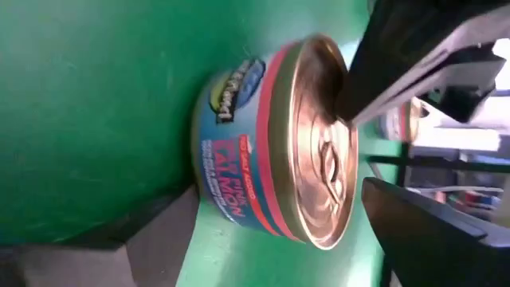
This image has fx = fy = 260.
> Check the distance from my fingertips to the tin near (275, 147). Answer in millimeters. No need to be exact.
~33 millimetres
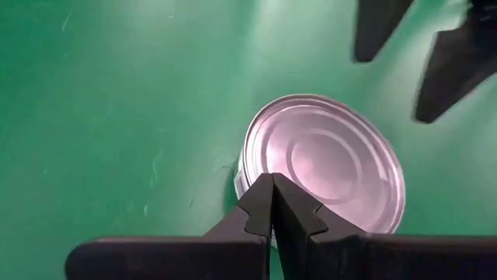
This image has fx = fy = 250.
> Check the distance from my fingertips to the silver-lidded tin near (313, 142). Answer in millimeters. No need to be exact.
~31 millimetres
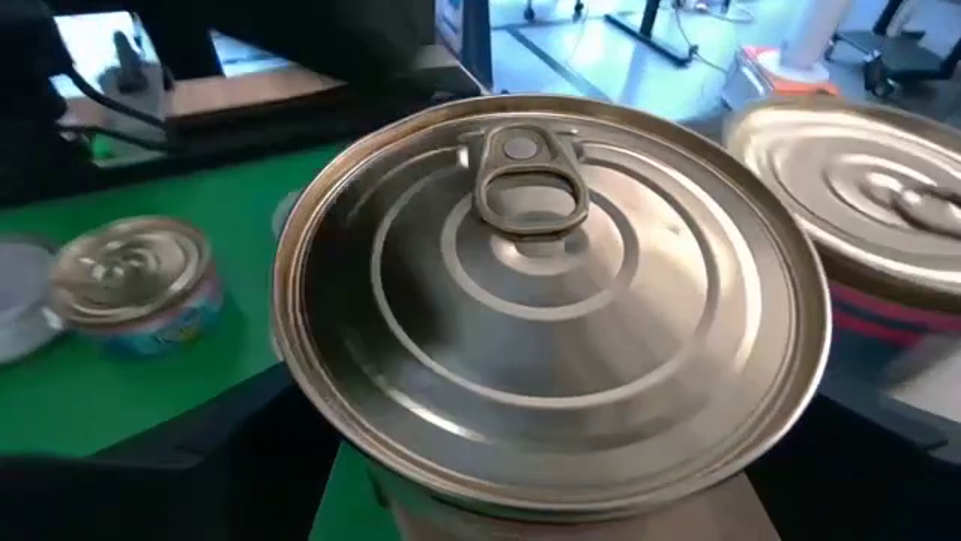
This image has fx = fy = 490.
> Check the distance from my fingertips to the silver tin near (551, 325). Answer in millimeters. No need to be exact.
~34 millimetres
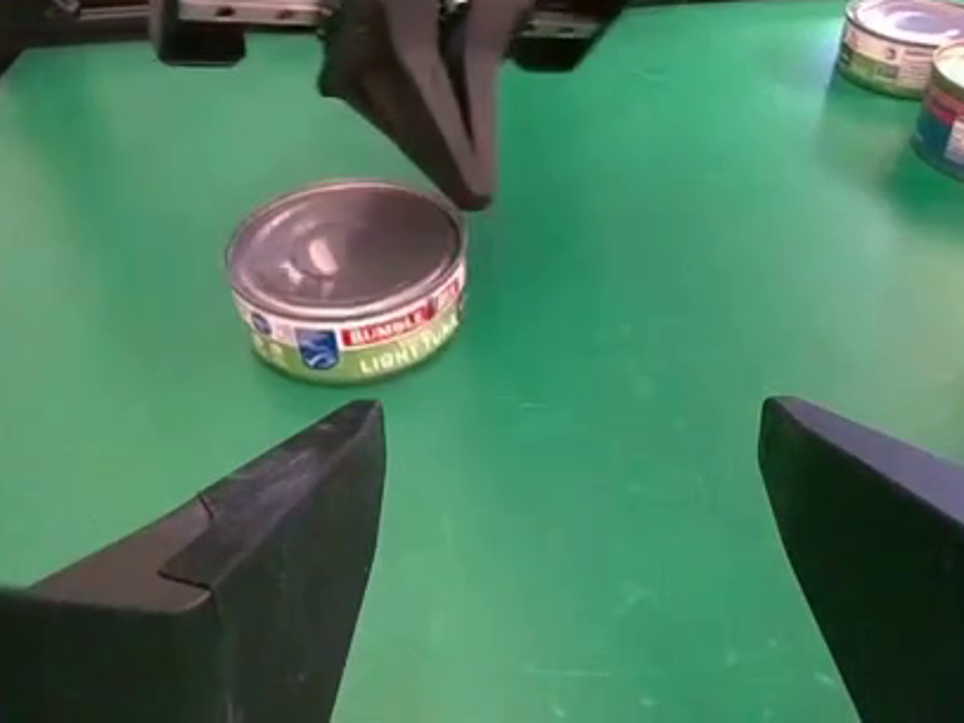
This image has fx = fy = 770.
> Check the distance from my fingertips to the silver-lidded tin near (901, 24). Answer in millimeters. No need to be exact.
~437 millimetres
